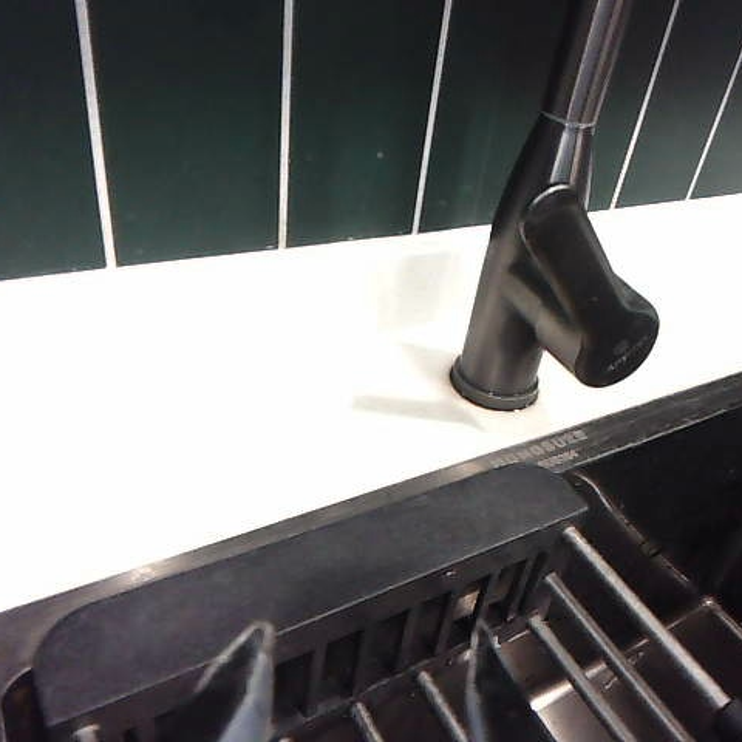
approach-axis distance from the fingertips to the faucet: 21.9 cm.
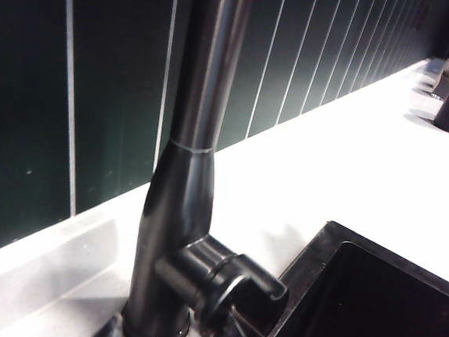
approach-axis distance from the fingertips to the faucet: 7.7 cm.
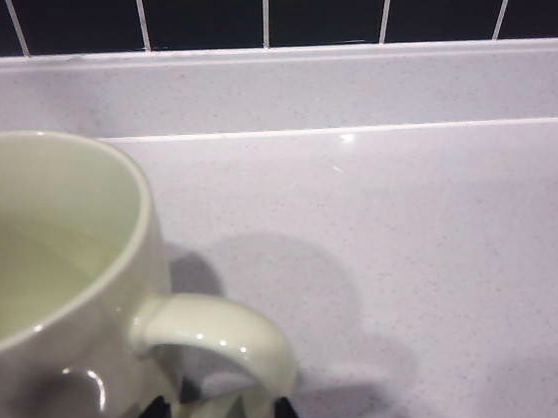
approach-axis distance from the fingertips to the mug: 0.6 cm.
